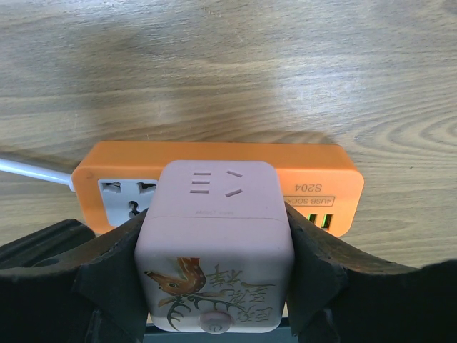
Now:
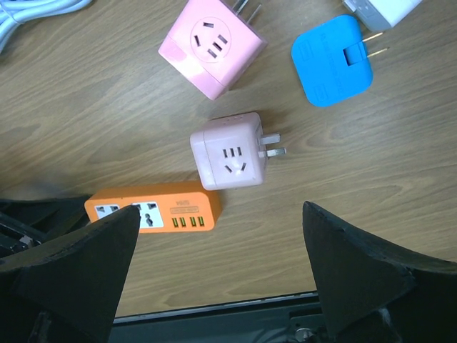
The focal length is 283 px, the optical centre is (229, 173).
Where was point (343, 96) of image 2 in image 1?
out of view
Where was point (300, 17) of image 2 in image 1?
out of view
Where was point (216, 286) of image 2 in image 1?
hidden
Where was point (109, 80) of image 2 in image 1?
out of view
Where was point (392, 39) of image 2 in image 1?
out of view
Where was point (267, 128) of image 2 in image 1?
out of view
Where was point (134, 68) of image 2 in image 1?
out of view
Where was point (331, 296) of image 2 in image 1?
on the gripper
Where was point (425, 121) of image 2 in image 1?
out of view
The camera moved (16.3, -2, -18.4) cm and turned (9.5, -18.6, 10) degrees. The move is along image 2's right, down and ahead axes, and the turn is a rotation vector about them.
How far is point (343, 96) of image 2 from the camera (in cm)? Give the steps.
Match in image 1: out of view, so can't triangulate
Depth by eye ≈ 24.2 cm
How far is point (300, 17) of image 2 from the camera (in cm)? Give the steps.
Match in image 1: out of view, so can't triangulate
Depth by eye ≈ 24.0 cm
